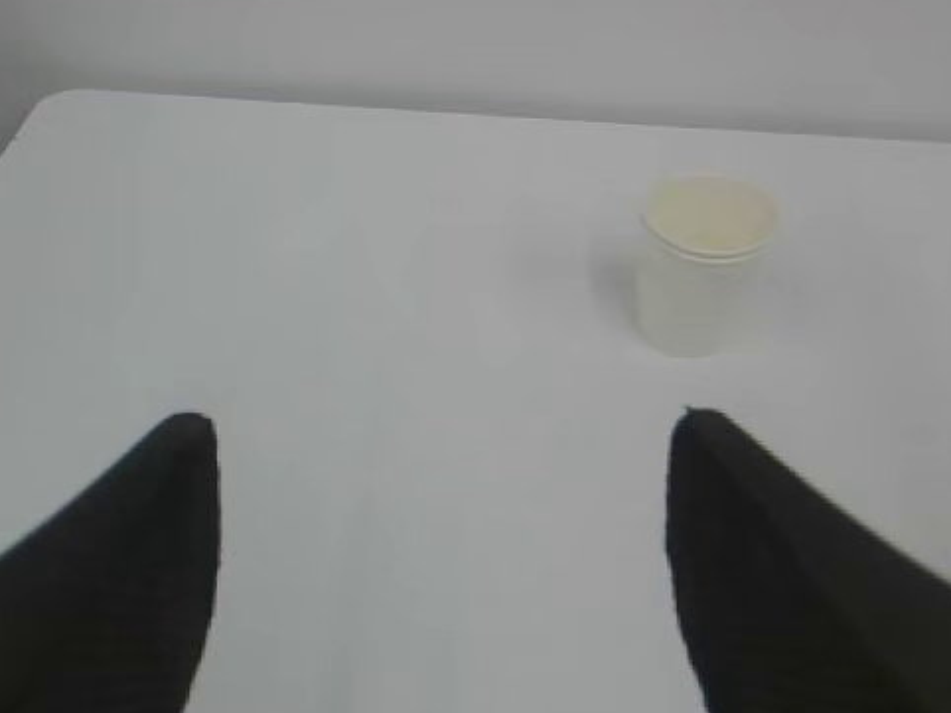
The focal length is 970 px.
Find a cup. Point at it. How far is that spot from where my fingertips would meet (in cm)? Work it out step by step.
Where the fingertips would meet: pixel (448, 515), depth ≈ 12.0 cm
Cup: pixel (709, 226), depth ≈ 53.7 cm
Ahead = object depth − fingertip depth = 53.7 − 12.0 = 41.7 cm
Right of the fingertips ≈ 15.3 cm
Down from the fingertips ≈ -3.7 cm
Straight-line distance = √(ahead² + right² + down²) = √(41.7² + 15.3² + (-3.7)²) = 44.6 cm
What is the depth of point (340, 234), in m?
0.619
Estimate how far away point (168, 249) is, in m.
0.601
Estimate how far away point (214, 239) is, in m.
0.611
